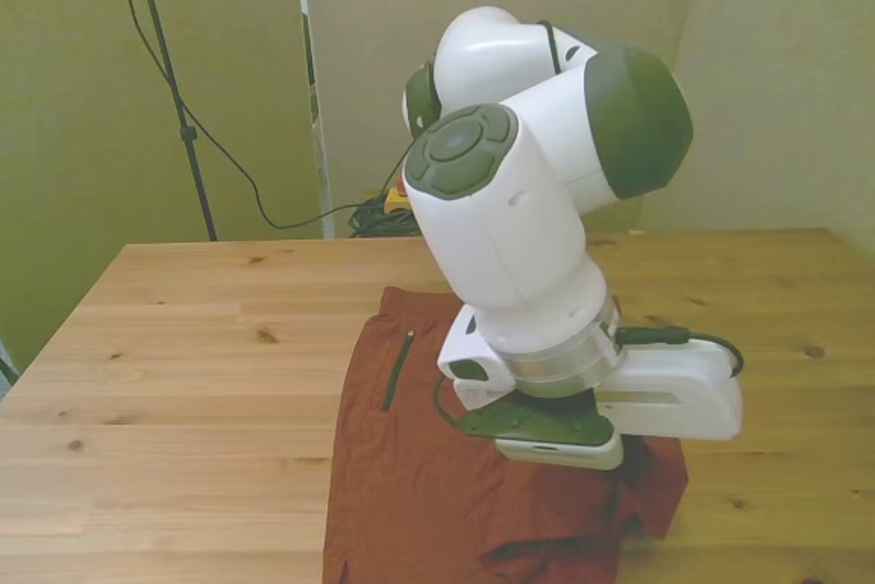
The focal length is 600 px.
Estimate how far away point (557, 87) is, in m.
0.390
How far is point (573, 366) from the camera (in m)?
0.372
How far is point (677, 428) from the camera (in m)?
0.400
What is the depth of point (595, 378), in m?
0.382
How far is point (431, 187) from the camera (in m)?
0.323
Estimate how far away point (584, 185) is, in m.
0.388
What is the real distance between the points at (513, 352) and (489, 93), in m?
0.298
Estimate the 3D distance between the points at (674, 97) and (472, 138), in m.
0.141
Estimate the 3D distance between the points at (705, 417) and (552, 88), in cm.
23.2
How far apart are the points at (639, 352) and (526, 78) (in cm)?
28.3
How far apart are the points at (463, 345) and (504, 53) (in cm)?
28.2
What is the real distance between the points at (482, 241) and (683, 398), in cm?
17.3
